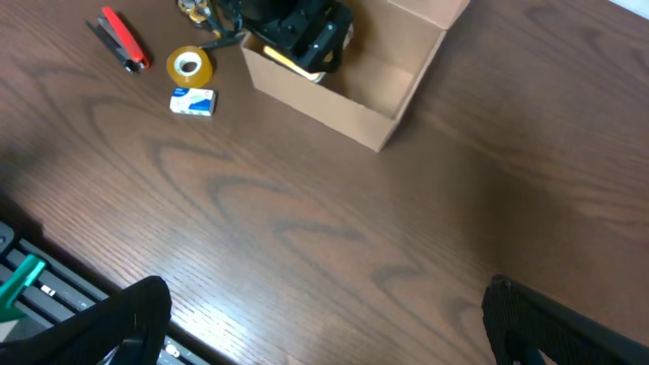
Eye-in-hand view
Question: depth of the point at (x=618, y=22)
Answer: ~50.6 centimetres

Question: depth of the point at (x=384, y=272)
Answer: ~40.2 centimetres

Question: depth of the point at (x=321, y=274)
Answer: ~39.8 centimetres

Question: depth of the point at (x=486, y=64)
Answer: ~47.8 centimetres

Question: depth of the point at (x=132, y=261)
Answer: ~39.2 centimetres

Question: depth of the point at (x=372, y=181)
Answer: ~42.8 centimetres

